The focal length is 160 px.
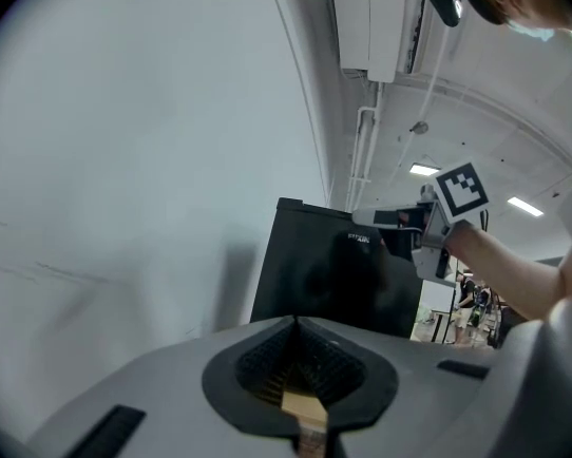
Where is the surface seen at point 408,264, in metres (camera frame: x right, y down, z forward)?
(0.305, 0.085, 0.326)

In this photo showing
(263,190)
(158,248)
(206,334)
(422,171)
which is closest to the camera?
(158,248)

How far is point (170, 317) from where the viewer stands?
319mm

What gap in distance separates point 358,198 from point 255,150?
340.5cm

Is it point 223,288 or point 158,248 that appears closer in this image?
point 158,248

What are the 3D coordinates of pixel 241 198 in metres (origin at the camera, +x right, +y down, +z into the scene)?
(-0.158, -0.107, 0.550)

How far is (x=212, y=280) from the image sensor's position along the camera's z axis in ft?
1.51

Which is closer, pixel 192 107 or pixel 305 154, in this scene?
pixel 192 107

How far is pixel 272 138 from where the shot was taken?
683 mm

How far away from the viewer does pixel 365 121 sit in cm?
163.0

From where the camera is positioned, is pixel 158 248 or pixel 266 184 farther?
pixel 266 184

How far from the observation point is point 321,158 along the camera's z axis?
171.0 cm

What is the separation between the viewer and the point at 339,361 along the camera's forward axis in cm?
6.0

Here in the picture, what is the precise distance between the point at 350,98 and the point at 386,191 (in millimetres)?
3339

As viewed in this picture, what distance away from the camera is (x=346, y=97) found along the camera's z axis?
1.90 metres

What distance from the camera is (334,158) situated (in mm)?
2843

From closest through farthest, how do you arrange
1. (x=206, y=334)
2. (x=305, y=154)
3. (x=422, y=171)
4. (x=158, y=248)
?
1. (x=158, y=248)
2. (x=206, y=334)
3. (x=305, y=154)
4. (x=422, y=171)

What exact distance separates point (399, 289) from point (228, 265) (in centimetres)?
52.1

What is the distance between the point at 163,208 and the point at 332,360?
383 millimetres

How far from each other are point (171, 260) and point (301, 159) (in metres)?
1.03

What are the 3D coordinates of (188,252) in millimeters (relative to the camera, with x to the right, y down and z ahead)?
(-249, 58, 371)

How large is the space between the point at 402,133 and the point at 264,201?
3.21 metres

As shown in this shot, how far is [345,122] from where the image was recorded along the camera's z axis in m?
2.47
